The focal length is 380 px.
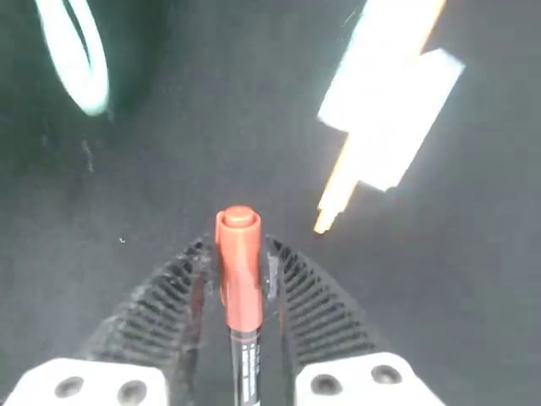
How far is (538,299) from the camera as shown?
0.225m

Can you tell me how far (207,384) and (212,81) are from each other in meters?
0.153

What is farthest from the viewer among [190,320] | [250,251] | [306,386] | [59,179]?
[59,179]

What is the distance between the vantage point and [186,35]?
0.166 metres

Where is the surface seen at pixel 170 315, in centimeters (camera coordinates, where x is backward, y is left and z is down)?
(-9.5, 2.3, 2.9)

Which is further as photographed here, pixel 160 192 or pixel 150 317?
pixel 160 192

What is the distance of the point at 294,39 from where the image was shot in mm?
174

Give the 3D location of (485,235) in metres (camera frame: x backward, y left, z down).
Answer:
(-0.211, -0.120, 0.020)

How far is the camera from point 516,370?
233 mm

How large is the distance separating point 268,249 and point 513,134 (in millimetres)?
160

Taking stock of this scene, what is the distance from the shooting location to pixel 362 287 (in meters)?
0.205

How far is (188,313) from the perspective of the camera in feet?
0.317

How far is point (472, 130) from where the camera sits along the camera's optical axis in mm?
197

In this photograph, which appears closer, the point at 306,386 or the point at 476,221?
the point at 306,386

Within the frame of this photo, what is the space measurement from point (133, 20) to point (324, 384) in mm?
156

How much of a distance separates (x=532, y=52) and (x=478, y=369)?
0.179 m

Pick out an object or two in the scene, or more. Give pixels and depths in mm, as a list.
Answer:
- red-brown marker (238, 271): 122 mm

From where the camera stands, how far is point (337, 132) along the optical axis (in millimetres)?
186
